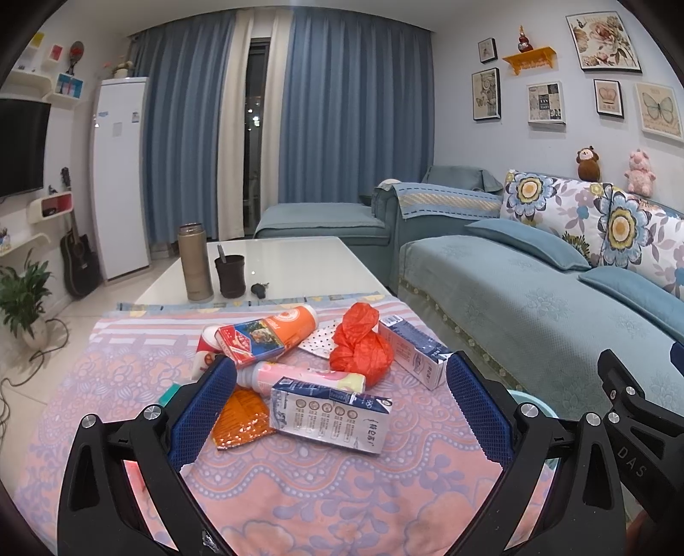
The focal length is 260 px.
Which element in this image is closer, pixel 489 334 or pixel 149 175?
pixel 489 334

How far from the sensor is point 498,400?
7.1 cm

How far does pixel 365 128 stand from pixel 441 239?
161.8 cm

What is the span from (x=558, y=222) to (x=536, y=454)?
126.3 cm

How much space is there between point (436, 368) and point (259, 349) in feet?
0.781

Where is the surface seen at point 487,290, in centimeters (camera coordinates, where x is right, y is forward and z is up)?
(43.5, 70.1, -2.3)

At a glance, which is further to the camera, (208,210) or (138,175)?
(208,210)

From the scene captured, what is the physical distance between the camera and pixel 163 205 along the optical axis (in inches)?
76.33

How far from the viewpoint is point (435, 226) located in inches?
48.18

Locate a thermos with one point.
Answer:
[193,261]

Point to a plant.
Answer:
[22, 299]

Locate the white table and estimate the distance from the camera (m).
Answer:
[299,261], 0.882 m

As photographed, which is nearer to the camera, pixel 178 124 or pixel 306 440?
pixel 306 440

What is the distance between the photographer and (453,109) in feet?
6.170

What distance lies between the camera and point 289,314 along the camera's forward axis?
0.440m

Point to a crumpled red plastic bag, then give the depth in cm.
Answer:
(362, 344), 36.5 cm

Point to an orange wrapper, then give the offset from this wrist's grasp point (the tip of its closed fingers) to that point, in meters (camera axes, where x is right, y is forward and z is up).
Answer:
(241, 421), offset (-0.121, 0.139, -0.133)

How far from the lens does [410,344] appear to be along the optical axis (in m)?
0.365

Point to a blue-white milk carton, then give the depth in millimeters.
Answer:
(329, 412), 256 millimeters

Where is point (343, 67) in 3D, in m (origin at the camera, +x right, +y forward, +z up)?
(0.012, 1.843, 1.997)

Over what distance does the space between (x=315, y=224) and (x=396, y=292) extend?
572 mm

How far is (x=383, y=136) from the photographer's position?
2.189 meters

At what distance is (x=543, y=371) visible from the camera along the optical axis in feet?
1.572
